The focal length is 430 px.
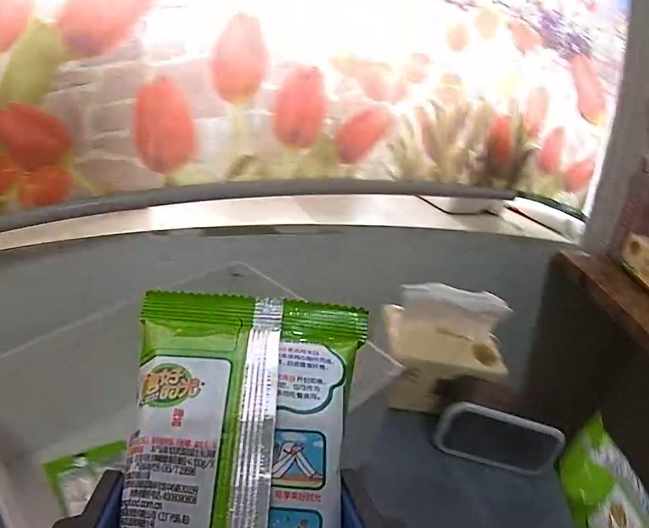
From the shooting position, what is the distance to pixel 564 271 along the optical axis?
69.7cm

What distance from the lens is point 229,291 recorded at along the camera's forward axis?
433 millimetres

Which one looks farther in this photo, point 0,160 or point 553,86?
point 553,86

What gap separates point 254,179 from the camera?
1.546 feet

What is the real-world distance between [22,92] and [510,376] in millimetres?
953

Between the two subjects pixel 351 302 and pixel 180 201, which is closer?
pixel 180 201

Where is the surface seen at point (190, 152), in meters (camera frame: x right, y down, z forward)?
(-0.131, -0.120, 0.424)

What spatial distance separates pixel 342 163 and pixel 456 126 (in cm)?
18.2

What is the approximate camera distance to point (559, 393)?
996mm

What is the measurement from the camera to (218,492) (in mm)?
91

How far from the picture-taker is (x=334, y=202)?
61.4cm

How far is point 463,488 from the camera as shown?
368 millimetres

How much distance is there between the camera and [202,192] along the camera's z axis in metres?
0.443

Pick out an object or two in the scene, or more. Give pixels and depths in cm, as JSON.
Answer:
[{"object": "green snack packet", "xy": [239, 514], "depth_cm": 8.8}]

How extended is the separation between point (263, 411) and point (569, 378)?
3.674 feet

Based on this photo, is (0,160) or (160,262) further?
(160,262)

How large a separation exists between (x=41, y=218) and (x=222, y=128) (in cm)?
20.6

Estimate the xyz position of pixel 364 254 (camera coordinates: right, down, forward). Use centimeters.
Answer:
(5.3, -1.3, 57.8)
